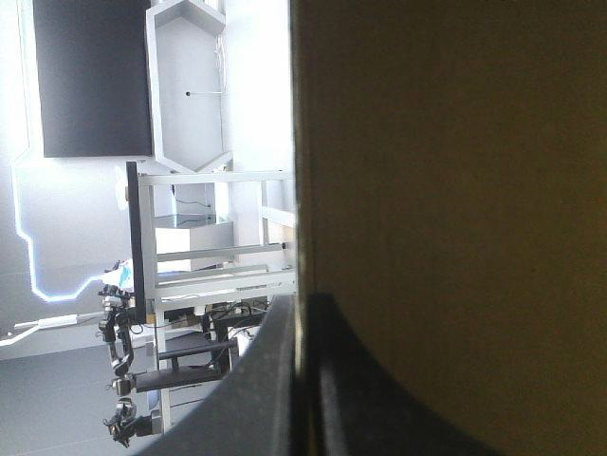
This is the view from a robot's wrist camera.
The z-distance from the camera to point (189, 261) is 3.605 metres.
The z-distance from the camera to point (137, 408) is 3.206 metres.
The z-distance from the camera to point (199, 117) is 5.395 metres.
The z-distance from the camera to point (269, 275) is 3.216 metres.
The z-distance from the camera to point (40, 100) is 5.025 metres.
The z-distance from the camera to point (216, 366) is 2.797 metres.
